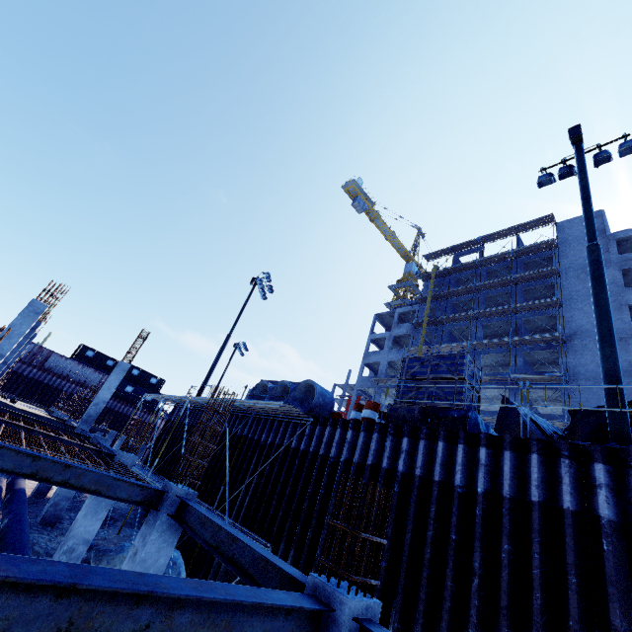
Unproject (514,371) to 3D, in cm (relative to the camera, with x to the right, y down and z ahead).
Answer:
(1927, 540, 3061)

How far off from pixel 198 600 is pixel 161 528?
5.04 metres

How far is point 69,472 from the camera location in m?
5.91

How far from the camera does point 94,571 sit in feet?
7.19

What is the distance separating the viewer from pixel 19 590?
1896mm

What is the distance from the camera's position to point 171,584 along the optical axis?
2.44 meters

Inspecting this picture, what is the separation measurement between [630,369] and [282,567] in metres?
32.8

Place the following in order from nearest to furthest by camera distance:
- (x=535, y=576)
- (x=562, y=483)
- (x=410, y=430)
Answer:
(x=535, y=576)
(x=562, y=483)
(x=410, y=430)

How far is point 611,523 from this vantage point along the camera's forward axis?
5.29m

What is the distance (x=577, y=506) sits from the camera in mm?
5715

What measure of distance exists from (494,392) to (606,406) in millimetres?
29622

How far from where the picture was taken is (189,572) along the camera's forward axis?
37.5ft

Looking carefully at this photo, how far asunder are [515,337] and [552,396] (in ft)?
20.6

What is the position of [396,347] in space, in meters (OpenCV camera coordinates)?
(12.32, 4.76, 48.38)

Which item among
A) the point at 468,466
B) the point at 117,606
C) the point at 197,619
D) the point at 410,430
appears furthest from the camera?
the point at 410,430

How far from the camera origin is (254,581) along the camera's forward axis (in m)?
4.43

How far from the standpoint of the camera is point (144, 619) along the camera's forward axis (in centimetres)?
228

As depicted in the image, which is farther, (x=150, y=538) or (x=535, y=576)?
(x=150, y=538)

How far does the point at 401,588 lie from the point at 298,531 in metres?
3.49

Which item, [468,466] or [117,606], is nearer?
[117,606]

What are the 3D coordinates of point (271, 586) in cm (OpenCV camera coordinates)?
(-60, 360, 421)

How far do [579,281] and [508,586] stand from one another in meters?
35.3
